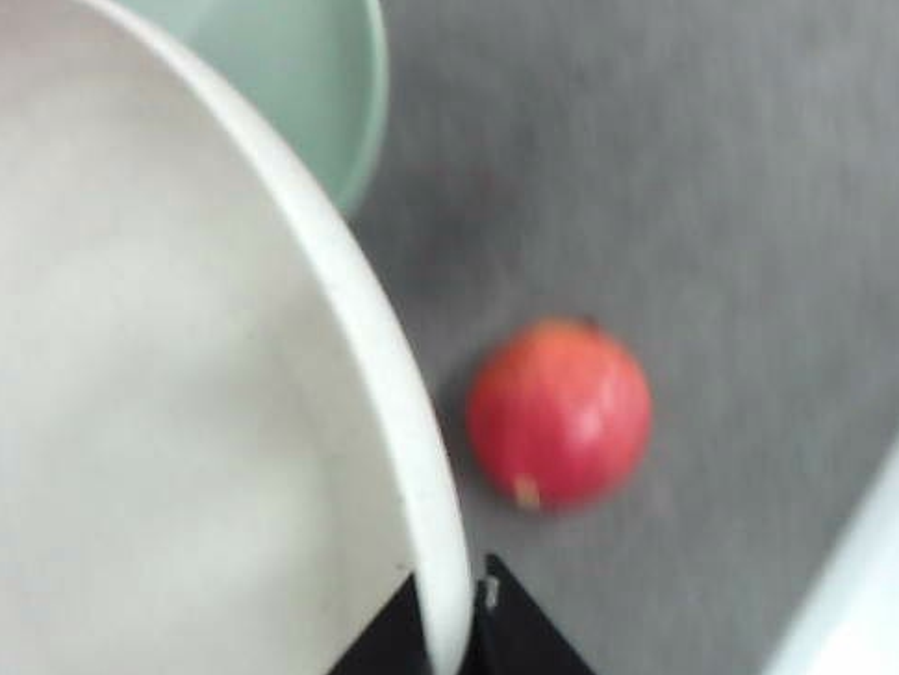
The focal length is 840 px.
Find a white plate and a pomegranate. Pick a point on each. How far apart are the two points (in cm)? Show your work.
White plate: pixel (149, 466), depth ≈ 17.5 cm
Pomegranate: pixel (560, 410), depth ≈ 34.2 cm
Gap across the image ≈ 10.6 cm
Depth gap = 34.2 - 17.5 = 16.7 cm
Distance = √(gap across the image² + depth gap²) = √(10.6² + 16.7²) = 19.8 cm
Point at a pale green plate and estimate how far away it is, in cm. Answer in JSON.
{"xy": [280, 13], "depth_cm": 35.3}
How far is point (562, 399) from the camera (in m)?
0.343
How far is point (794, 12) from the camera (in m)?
0.516
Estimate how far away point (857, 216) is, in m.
0.466
